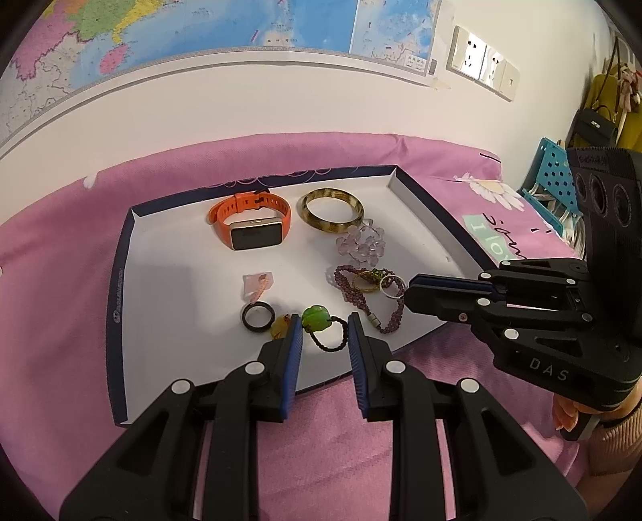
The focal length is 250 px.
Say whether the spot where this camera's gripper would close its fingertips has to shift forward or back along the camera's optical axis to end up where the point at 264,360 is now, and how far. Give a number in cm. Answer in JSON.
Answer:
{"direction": "back", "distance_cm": 4.5}

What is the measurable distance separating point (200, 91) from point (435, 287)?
291 mm

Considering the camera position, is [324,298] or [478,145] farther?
[478,145]

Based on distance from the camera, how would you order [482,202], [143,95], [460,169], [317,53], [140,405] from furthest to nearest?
[460,169]
[482,202]
[317,53]
[143,95]
[140,405]

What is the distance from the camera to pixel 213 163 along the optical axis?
0.817ft

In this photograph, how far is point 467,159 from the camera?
16.23 inches

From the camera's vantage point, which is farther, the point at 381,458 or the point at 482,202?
the point at 482,202

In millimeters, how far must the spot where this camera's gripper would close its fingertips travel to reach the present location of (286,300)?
49

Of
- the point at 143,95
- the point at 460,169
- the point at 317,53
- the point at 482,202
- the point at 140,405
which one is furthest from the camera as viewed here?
the point at 460,169

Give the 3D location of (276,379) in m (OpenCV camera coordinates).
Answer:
(-0.016, 0.041, 0.075)

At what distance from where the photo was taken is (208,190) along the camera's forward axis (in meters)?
0.204

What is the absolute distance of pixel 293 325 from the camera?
0.109m

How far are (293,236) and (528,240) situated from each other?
0.347 meters

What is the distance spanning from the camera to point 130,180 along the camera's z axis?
0.210 meters

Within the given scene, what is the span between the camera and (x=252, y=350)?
143mm

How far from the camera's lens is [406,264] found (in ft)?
0.696

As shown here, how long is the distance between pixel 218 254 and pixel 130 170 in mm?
171

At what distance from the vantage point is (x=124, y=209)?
0.721ft

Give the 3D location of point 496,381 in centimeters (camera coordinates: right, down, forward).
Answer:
(13.8, 9.8, 14.2)

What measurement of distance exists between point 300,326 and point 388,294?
0.097 meters

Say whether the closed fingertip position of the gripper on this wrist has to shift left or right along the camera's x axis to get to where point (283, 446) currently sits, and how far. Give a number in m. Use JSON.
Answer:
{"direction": "left", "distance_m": 0.022}

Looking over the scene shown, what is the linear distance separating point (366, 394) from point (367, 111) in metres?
0.345

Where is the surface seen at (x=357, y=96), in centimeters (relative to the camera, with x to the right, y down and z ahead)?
(4.6, -21.9, 27.8)

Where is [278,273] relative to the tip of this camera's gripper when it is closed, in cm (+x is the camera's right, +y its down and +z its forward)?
(-3.4, -2.3, 5.6)

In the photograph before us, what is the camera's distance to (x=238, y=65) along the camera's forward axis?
0.645ft

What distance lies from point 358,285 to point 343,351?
0.055 m

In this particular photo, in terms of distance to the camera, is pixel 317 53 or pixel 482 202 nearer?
pixel 317 53
